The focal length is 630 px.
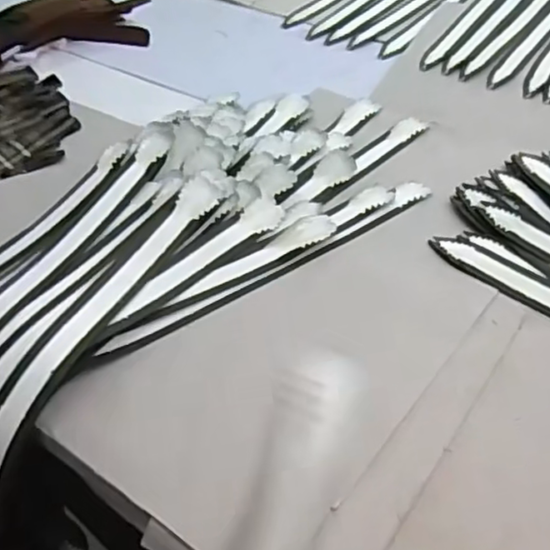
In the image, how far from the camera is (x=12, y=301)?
1.880 ft

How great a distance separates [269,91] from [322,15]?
0.243 m

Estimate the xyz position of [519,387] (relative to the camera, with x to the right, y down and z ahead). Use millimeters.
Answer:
(200, 92, 498)

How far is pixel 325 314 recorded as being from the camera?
23.10 inches

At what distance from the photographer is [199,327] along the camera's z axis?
0.592m

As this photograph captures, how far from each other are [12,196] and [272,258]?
35.7cm

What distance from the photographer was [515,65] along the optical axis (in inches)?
33.88

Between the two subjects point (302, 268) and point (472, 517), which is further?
point (302, 268)

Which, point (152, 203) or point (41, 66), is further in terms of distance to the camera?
point (41, 66)

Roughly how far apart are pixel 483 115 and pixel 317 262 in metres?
0.330

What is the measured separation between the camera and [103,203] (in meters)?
0.677

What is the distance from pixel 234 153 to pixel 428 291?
0.275m

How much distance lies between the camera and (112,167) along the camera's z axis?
0.715 meters

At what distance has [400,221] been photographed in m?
0.654

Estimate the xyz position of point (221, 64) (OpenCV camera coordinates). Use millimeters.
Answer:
(-79, -314, 965)

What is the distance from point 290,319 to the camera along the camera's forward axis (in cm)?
58.7

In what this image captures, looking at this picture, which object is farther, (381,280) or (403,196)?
(403,196)

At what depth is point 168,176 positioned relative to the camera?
69.4 cm

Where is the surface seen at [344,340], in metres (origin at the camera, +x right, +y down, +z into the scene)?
(0.063, 0.059, 0.563)

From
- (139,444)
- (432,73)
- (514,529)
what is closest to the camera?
(514,529)

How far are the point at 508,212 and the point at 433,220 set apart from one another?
76 mm

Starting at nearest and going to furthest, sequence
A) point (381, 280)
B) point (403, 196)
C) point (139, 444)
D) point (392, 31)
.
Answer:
1. point (139, 444)
2. point (381, 280)
3. point (403, 196)
4. point (392, 31)

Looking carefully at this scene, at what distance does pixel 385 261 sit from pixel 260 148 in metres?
0.211
